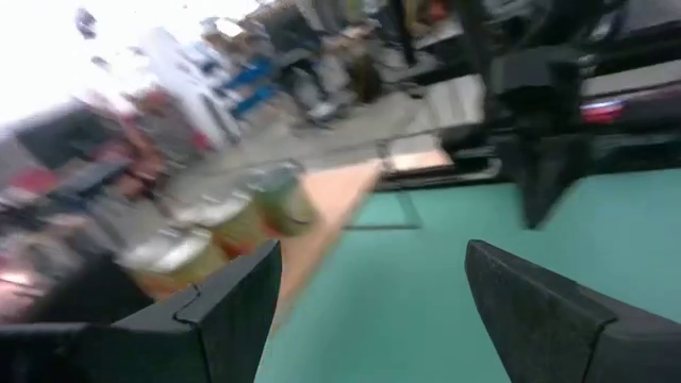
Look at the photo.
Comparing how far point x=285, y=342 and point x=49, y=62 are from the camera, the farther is point x=49, y=62.
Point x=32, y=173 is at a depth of 2.8 m.
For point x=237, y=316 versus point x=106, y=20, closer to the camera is point x=237, y=316.
